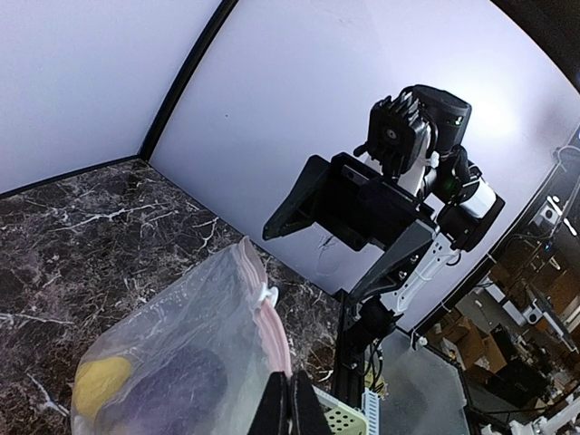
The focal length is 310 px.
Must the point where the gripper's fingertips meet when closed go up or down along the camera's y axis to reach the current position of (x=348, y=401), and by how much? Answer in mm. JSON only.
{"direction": "down", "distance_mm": 302}

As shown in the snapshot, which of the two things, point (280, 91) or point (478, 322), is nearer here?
point (280, 91)

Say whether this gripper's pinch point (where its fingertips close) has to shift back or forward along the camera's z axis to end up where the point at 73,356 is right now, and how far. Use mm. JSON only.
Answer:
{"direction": "forward", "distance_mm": 220}

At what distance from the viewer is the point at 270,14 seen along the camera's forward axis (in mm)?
708

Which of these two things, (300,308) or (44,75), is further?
(300,308)

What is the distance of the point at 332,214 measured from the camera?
0.908 feet

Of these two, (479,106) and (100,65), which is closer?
(100,65)

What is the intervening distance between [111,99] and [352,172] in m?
0.61

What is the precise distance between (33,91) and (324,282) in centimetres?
86.8

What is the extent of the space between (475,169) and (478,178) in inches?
0.49

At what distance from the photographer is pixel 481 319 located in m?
3.33

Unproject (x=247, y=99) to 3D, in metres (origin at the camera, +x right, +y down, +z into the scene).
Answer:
(-0.092, -0.319, 0.787)

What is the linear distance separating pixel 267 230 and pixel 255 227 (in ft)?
2.16

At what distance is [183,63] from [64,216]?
536 millimetres

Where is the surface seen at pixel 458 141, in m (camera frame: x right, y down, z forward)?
(0.178, -0.078, 0.274)

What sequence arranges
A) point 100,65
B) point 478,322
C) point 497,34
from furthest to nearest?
point 478,322 → point 497,34 → point 100,65

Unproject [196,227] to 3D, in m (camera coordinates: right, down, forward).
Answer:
(-0.206, 0.022, 0.724)

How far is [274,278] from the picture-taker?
746mm

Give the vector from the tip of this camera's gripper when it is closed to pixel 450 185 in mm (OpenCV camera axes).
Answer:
(185, -91, 219)

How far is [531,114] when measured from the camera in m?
0.62

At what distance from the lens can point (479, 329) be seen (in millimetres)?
3008

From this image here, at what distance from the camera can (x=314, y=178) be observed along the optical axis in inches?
9.43

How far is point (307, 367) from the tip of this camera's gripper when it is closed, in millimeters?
520

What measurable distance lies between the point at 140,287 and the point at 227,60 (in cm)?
62.9

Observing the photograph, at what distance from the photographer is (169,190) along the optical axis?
30.95 inches

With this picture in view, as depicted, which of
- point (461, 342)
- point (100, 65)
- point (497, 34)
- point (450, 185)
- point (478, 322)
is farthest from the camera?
point (478, 322)

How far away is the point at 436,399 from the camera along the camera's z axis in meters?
0.68
